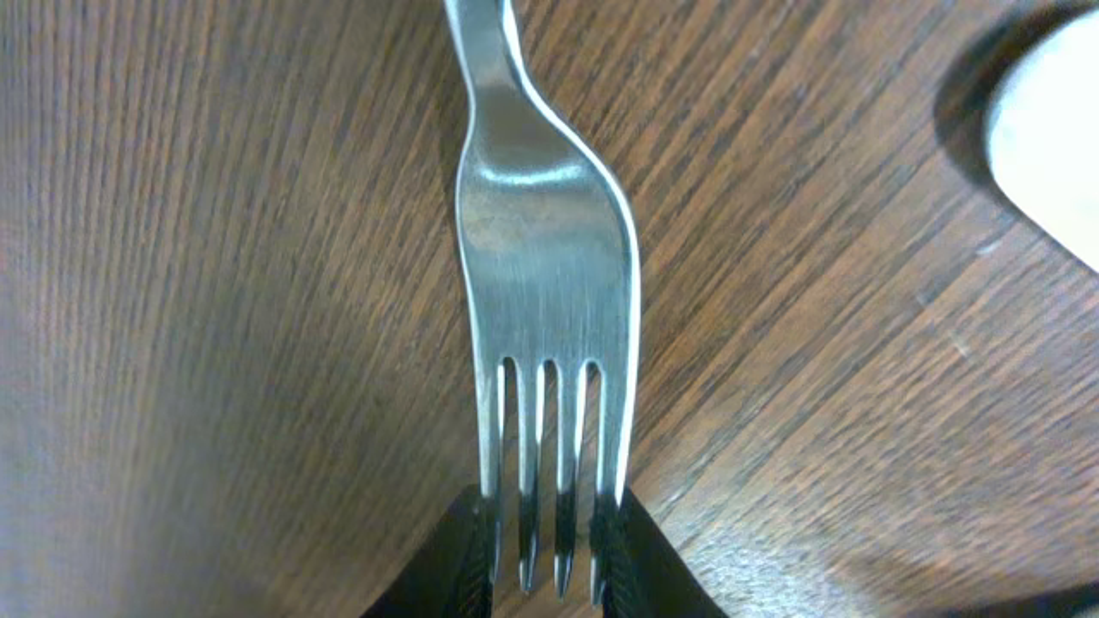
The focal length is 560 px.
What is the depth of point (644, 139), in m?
0.070
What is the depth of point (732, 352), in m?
0.079
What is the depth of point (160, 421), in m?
0.122
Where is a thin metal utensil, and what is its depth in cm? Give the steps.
Location: (546, 239)
Endpoints: (469, 300), (637, 285)
Apparent size = sqrt((637 - 469)^2 + (300 - 285)^2) = 169 px
Actual size ≈ 2.6 cm
Depth = focal length * actual size / apparent size = 560 * 2.6 / 169 = 8.6 cm
